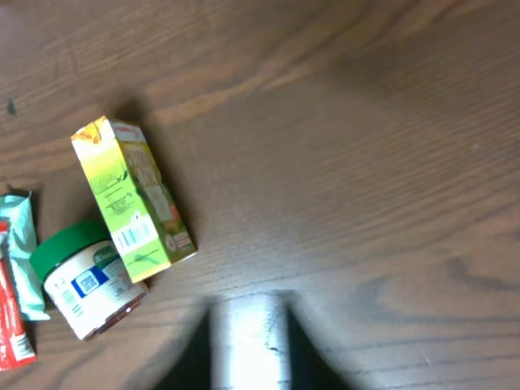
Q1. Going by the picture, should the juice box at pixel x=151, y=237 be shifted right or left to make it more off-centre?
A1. Left

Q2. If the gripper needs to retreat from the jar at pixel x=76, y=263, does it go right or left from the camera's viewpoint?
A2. Right

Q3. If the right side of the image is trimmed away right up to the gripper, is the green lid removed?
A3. No

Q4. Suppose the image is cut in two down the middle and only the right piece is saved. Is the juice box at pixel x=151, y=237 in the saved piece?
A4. No

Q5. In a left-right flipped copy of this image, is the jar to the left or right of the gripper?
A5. Right

